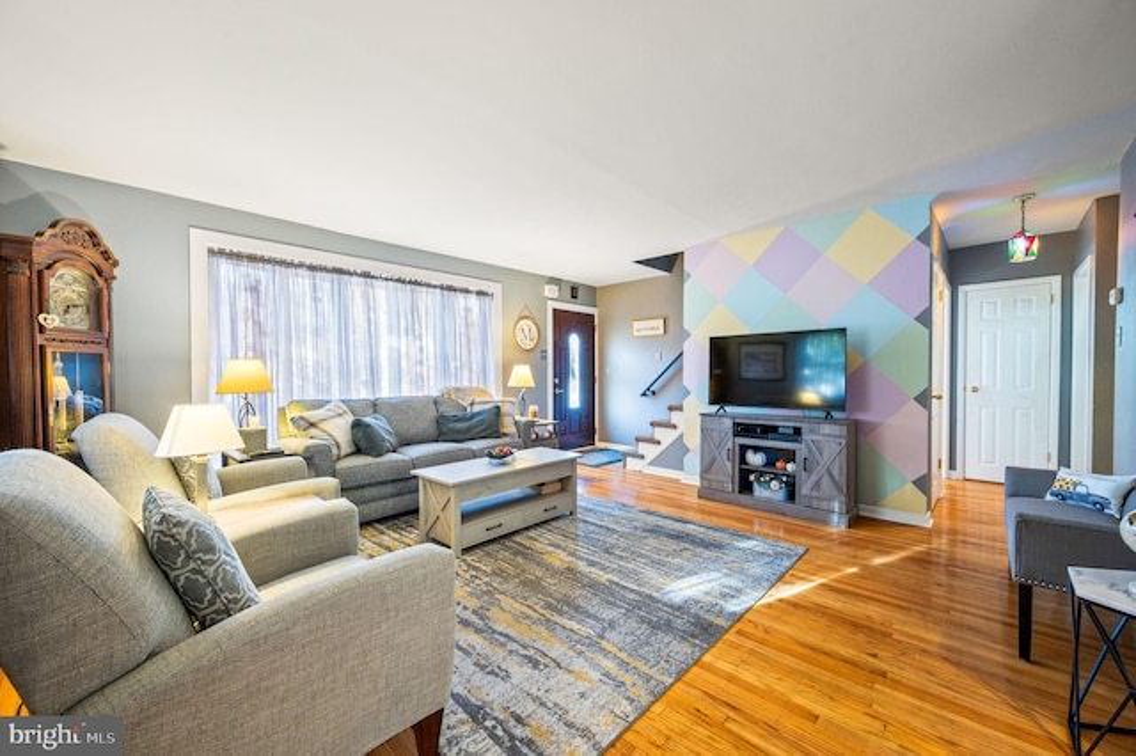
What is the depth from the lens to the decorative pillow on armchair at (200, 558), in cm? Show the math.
Edge pixels: (149, 486), (234, 615)
True span parallel to the image plane ≈ 37.2 cm
Apparent span = √((234 - 149)² + (615 - 486)²) = 154 px
Focal length ≈ 450 px
Depth = focal length · true span / apparent span = 450 · 37.2 / 154 = 108.7 cm
